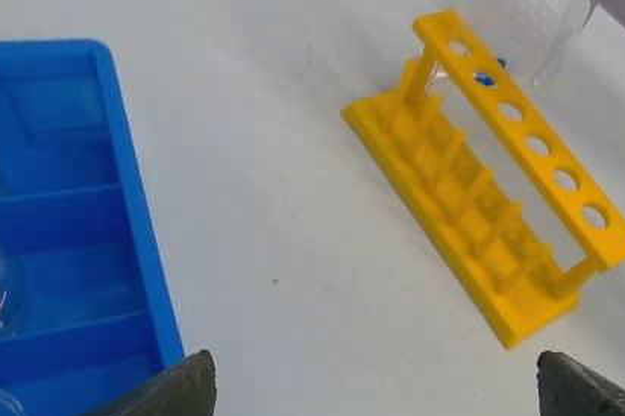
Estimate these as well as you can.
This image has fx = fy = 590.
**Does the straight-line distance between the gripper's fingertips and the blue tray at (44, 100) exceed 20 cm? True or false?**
True.

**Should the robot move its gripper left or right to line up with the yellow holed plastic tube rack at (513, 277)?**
Right.

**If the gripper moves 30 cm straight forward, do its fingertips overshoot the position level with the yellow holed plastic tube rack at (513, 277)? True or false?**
True.

